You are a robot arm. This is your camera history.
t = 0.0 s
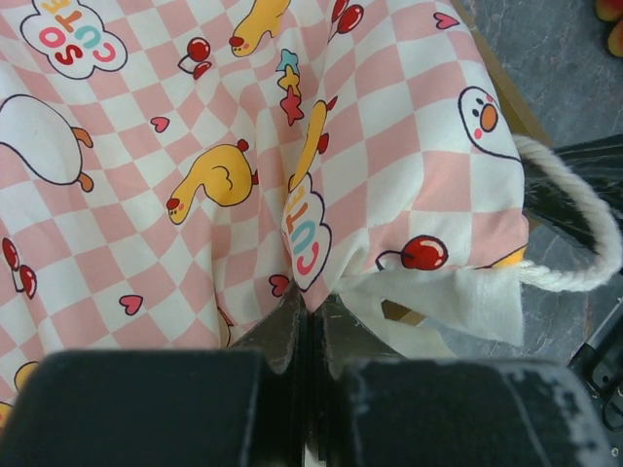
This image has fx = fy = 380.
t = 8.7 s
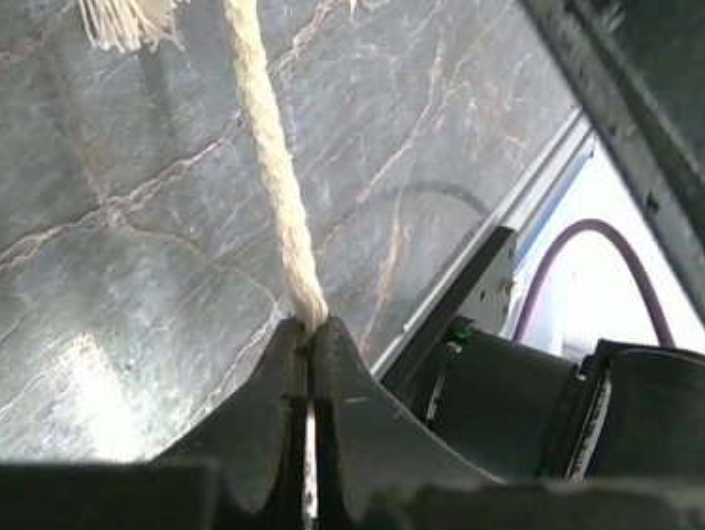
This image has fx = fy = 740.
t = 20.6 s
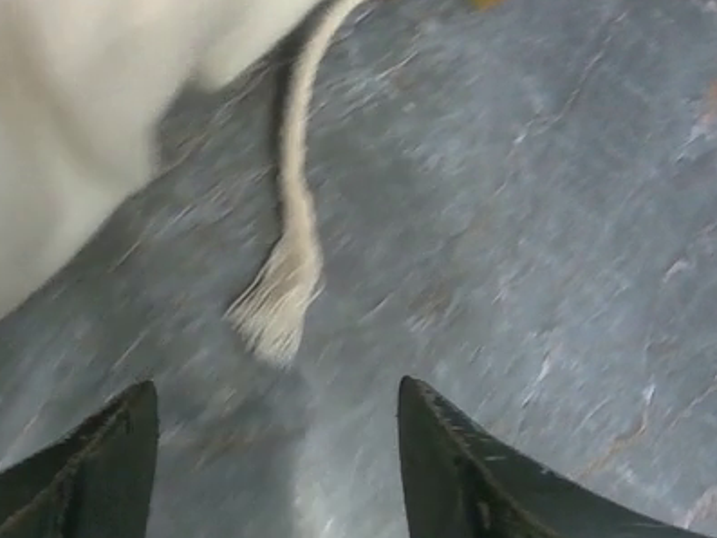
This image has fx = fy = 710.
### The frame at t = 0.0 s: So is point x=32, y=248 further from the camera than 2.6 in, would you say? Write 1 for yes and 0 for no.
1

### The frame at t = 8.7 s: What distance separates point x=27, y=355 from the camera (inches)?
5.7 in

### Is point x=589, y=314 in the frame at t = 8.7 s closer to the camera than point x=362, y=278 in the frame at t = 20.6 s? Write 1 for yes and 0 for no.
0

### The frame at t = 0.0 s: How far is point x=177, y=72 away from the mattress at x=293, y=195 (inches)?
4.6 in

